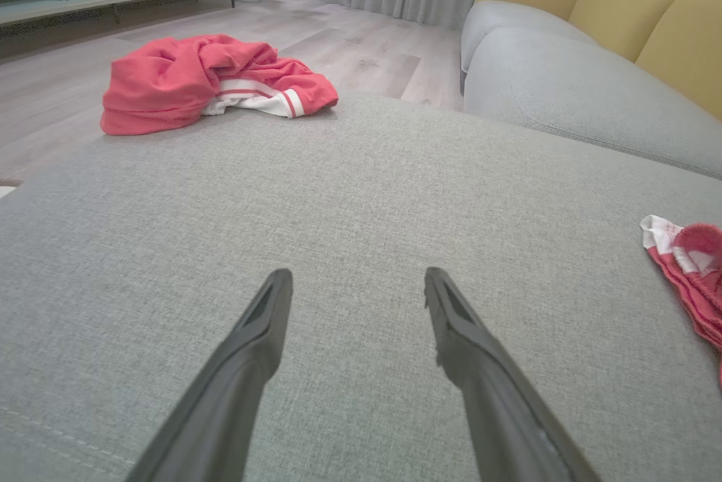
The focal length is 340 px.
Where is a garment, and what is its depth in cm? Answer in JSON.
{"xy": [186, 78], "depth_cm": 29.5}
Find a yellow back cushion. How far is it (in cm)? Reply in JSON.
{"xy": [721, 51], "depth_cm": 86.8}
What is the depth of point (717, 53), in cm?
88.4
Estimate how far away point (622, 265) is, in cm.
22.9
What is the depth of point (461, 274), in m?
0.210
